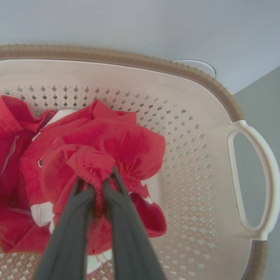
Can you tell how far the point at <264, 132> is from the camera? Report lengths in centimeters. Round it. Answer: About 49 centimeters.
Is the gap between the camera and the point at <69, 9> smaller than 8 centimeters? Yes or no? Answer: No.
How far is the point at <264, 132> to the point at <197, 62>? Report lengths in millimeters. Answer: About 310 millimeters.
